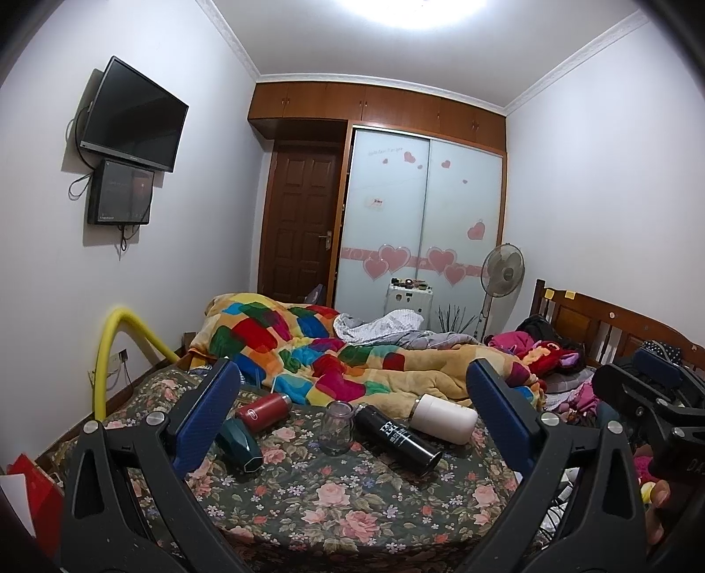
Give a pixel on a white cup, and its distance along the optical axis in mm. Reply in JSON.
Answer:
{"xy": [443, 418], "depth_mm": 489}

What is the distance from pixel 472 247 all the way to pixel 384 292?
0.950 meters

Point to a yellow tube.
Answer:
(102,360)

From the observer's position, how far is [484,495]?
339 mm

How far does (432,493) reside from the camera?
36.0cm

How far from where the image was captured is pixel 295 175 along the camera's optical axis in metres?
2.908

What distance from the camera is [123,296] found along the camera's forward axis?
1.067m

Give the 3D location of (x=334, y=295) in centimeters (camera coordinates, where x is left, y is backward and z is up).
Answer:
(17.4, -249.6, -10.6)

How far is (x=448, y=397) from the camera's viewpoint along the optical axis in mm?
830

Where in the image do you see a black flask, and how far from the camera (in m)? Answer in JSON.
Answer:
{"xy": [396, 438], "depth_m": 0.442}

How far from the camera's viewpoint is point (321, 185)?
9.532ft

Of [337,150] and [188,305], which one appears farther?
[337,150]

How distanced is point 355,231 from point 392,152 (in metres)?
0.823

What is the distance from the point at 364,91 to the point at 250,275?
2424 mm

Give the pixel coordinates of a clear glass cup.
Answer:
[337, 427]

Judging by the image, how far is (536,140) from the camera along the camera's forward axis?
1.652 m

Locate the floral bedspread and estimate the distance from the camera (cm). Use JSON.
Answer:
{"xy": [343, 507], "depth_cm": 33.0}

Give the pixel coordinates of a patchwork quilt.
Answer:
(335, 352)

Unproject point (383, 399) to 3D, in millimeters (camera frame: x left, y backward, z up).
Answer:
(-92, -778, -352)

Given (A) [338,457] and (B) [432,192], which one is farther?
(B) [432,192]

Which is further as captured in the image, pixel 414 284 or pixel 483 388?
pixel 414 284

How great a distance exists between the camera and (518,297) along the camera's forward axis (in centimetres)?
197.6

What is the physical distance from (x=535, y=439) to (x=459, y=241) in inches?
100.11
